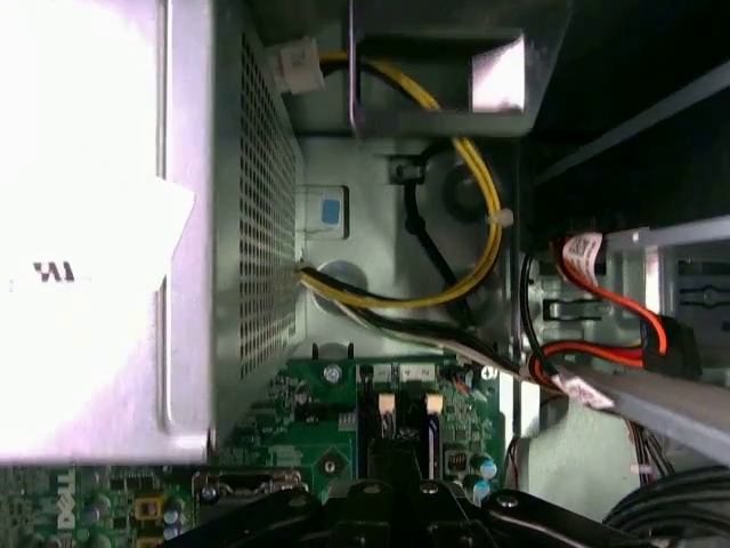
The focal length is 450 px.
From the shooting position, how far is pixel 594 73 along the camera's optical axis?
0.148m

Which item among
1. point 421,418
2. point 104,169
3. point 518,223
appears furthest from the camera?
point 518,223

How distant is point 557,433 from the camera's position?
0.231 metres

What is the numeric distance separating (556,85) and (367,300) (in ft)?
0.346

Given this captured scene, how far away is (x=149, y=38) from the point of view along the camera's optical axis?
6.9 cm

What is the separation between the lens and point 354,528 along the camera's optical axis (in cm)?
8.3

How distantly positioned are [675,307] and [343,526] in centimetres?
21.3

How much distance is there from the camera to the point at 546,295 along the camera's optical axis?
0.221 m

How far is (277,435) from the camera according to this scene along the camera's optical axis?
8.28 inches

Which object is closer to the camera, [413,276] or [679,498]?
[679,498]

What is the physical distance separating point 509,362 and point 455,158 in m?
0.102

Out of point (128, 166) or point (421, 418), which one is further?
point (421, 418)

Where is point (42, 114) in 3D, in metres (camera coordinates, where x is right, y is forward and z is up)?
(-0.049, 0.069, 0.025)

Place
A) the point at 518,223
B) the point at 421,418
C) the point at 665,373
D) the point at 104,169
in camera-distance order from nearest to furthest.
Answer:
the point at 104,169 < the point at 665,373 < the point at 421,418 < the point at 518,223

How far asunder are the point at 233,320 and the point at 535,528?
72 mm

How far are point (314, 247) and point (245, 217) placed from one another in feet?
0.421

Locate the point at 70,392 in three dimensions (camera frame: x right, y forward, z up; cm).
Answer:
(-4.5, 6.9, -1.7)

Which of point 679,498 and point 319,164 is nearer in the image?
point 679,498

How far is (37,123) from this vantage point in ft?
0.225

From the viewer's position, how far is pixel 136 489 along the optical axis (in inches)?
8.15

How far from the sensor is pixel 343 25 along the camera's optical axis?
0.119 metres

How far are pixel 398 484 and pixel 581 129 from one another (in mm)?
175

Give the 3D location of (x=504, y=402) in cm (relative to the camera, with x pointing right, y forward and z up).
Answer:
(7.0, 22.3, -6.1)
